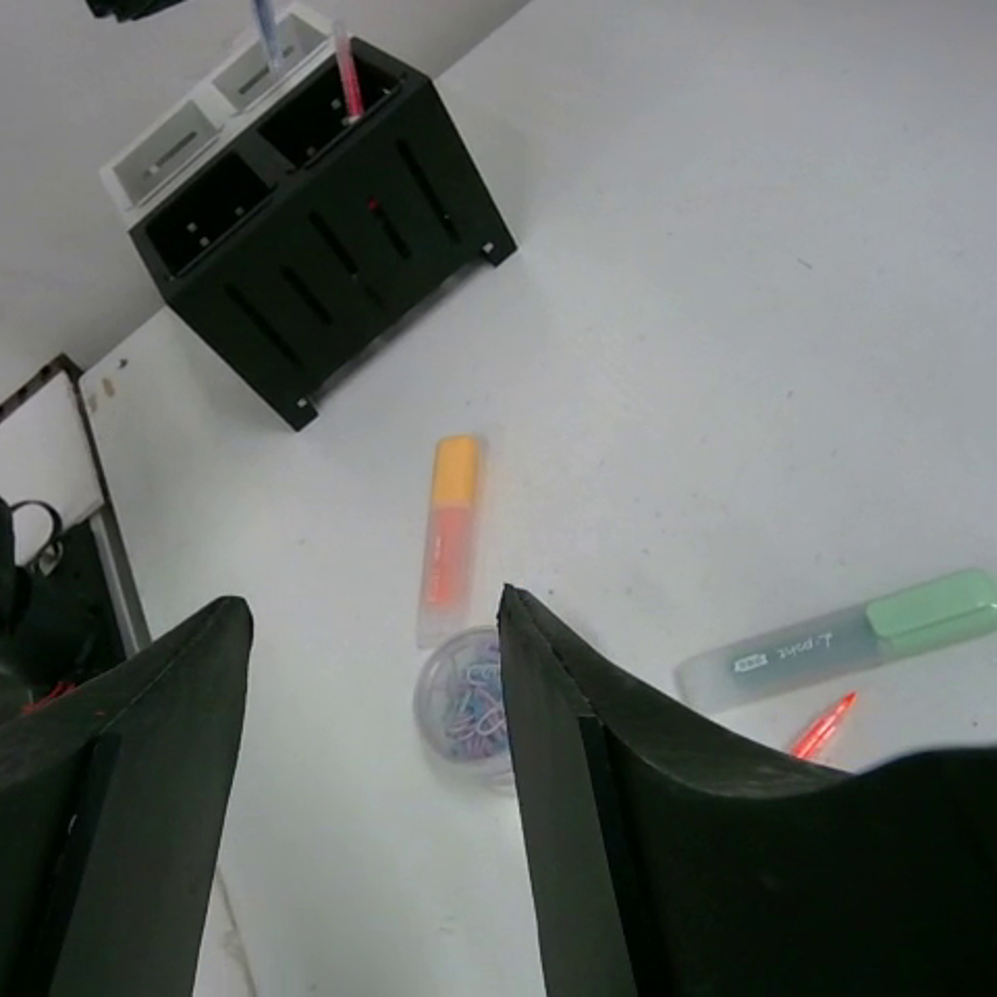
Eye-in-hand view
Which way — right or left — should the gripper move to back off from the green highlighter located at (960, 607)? left
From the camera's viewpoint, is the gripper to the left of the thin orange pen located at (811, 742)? yep
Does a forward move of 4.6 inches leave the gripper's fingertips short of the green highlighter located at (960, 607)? nope
